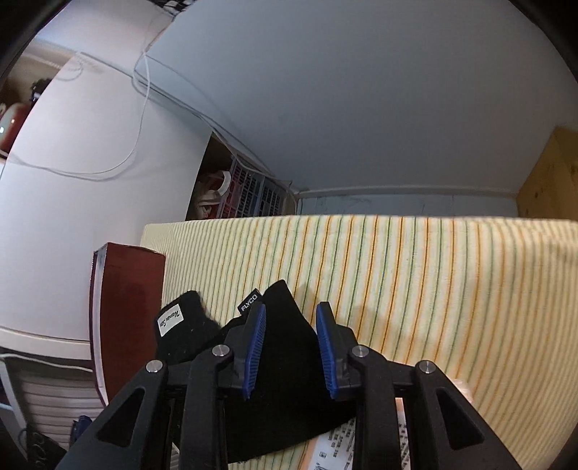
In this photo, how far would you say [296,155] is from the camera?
62.6 centimetres

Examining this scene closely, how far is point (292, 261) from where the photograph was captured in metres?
0.173

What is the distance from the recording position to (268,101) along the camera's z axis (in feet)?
1.421

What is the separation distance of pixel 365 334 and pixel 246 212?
0.641 m

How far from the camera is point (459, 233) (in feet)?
0.355

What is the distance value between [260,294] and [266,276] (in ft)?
0.053

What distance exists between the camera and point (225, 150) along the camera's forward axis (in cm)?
65.5

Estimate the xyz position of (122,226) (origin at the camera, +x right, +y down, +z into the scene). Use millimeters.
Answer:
(-352, -53, 375)

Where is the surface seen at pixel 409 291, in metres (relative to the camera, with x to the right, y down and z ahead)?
(0.074, 0.025, 0.121)

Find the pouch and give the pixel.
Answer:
(285, 365)

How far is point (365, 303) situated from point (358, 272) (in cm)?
2.1

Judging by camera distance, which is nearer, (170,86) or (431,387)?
(431,387)

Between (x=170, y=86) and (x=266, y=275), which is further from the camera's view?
(x=170, y=86)

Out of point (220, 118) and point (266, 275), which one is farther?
point (220, 118)

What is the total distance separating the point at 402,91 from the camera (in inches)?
12.58

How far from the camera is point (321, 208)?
0.836m

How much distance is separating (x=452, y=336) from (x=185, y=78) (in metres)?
0.610

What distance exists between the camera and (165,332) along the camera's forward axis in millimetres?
199
